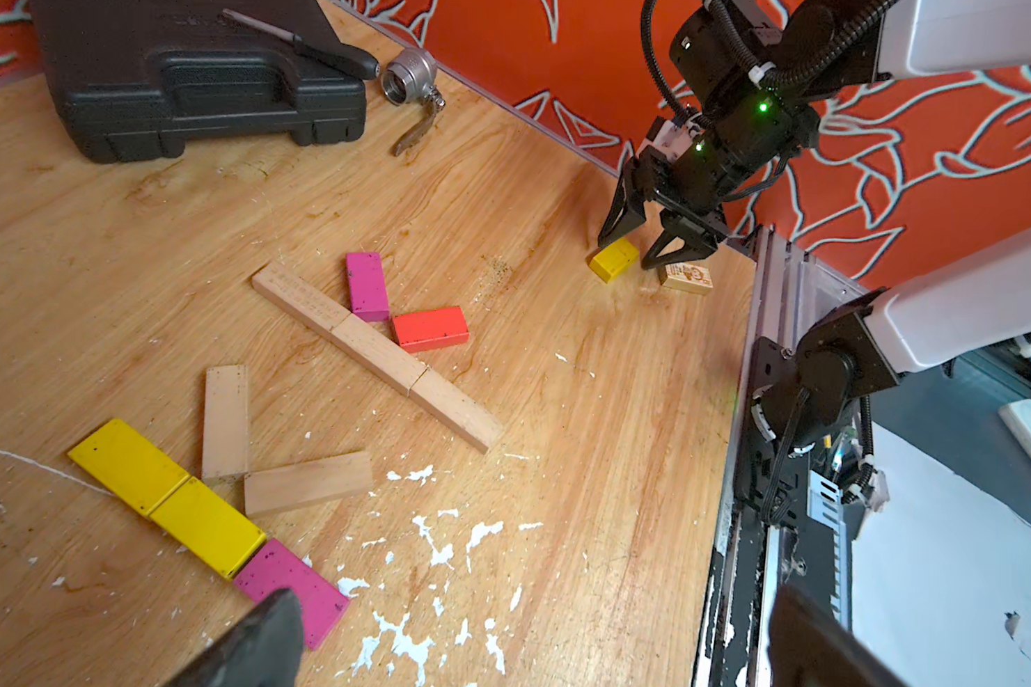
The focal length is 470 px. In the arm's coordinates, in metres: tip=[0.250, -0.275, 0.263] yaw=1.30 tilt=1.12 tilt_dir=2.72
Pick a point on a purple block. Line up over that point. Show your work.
Purple block: pixel (274, 569)
Going straight down, the gripper lands at: (418, 675)
Gap right in the picture ≈ -0.092 m
Gap up in the picture ≈ 0.047 m
Picture right, in the arm's axes = (cos(yaw), sin(yaw)) = (cos(1.30), sin(1.30)) = (0.267, 0.964)
Picture up, in the arm's axes = (-sin(yaw), cos(yaw)) = (-0.964, 0.267)
Move = gap right × picture right + gap up × picture up = -0.092 × (0.267, 0.964) + 0.047 × (-0.964, 0.267) = (-0.070, -0.076) m
Target = tip + move = (0.250, -0.275) + (-0.070, -0.076) = (0.180, -0.351) m
Length of the move = √((-0.070)² + (-0.076)²) = 0.103 m
Lined up already (within 0.02 m)? 0.103 ≥ 0.02, so no
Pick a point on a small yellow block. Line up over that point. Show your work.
Small yellow block: pixel (195, 516)
Going straight down, the gripper lands at: (418, 675)
Gap right in the picture ≈ -0.142 m
Gap up in the picture ≈ 0.072 m
Picture right, in the arm's axes = (cos(yaw), sin(yaw)) = (cos(1.30), sin(1.30)) = (0.267, 0.964)
Picture up, in the arm's axes = (-sin(yaw), cos(yaw)) = (-0.964, 0.267)
Move = gap right × picture right + gap up × picture up = -0.142 × (0.267, 0.964) + 0.072 × (-0.964, 0.267) = (-0.107, -0.118) m
Target = tip + move = (0.250, -0.275) + (-0.107, -0.118) = (0.143, -0.393) m
Length of the move = √((-0.107)² + (-0.118)²) = 0.159 m
Lined up already (within 0.02 m)? 0.159 ≥ 0.02, so no
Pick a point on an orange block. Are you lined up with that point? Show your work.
Orange block: pixel (437, 328)
Going straight down, the gripper lands at: (418, 675)
Gap right in the picture ≈ -0.020 m, ignoring height (the point only appears right of the landing spot because of the viewpoint)
Gap up in the picture ≈ 0.231 m
Picture right, in the arm's axes = (cos(yaw), sin(yaw)) = (cos(1.30), sin(1.30)) = (0.267, 0.964)
Picture up, in the arm's axes = (-sin(yaw), cos(yaw)) = (-0.964, 0.267)
Move = gap right × picture right + gap up × picture up = -0.020 × (0.267, 0.964) + 0.231 × (-0.964, 0.267) = (-0.228, 0.042) m
Target = tip + move = (0.250, -0.275) + (-0.228, 0.042) = (0.022, -0.233) m
Length of the move = √((-0.228)² + 0.042²) = 0.232 m
Lined up (within 0.02 m)? 0.232 ≥ 0.02, so no
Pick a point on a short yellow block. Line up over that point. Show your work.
Short yellow block: pixel (117, 455)
Going straight down, the gripper lands at: (418, 675)
Gap right in the picture ≈ -0.195 m
Gap up in the picture ≈ 0.101 m
Picture right, in the arm's axes = (cos(yaw), sin(yaw)) = (cos(1.30), sin(1.30)) = (0.267, 0.964)
Picture up, in the arm's axes = (-sin(yaw), cos(yaw)) = (-0.964, 0.267)
Move = gap right × picture right + gap up × picture up = -0.195 × (0.267, 0.964) + 0.101 × (-0.964, 0.267) = (-0.149, -0.161) m
Target = tip + move = (0.250, -0.275) + (-0.149, -0.161) = (0.101, -0.436) m
Length of the move = √((-0.149)² + (-0.161)²) = 0.219 m
Lined up already (within 0.02 m)? 0.219 ≥ 0.02, so no
